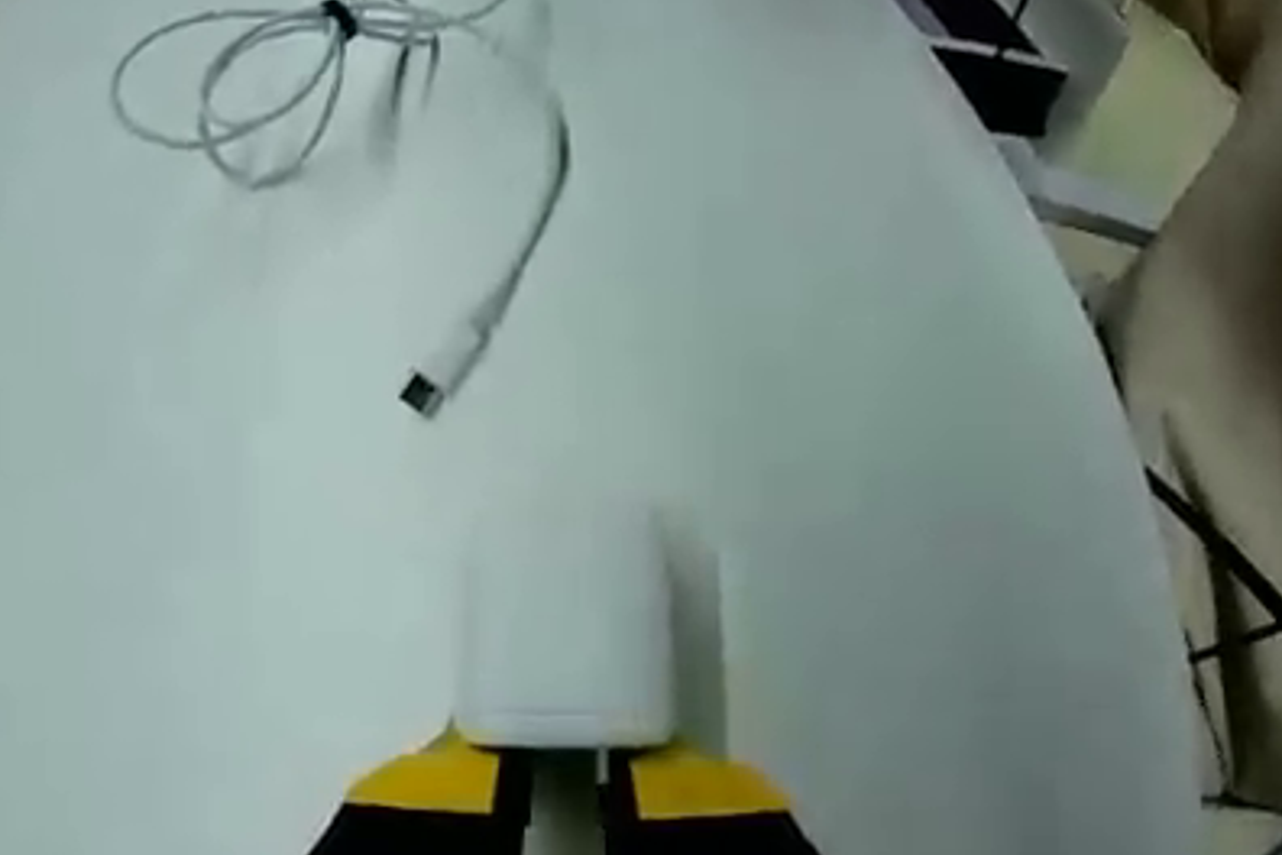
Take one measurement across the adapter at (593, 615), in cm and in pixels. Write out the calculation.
Physical size ≈ 3.2 cm
Edge pixels: (464, 615), (671, 615)
Apparent size = 671 − 464 = 207 px
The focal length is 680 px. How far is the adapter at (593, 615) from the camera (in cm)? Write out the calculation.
Depth = focal length × physical size / apparent size = 680 × 3.2 / 207 = 10.5 cm
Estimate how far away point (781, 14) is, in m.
0.233
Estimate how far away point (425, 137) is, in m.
0.207
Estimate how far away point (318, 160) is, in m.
0.207
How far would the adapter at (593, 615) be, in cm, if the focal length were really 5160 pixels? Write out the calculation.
Depth = focal length × physical size / apparent size = 5160 × 3.2 / 207 = 79.8 cm
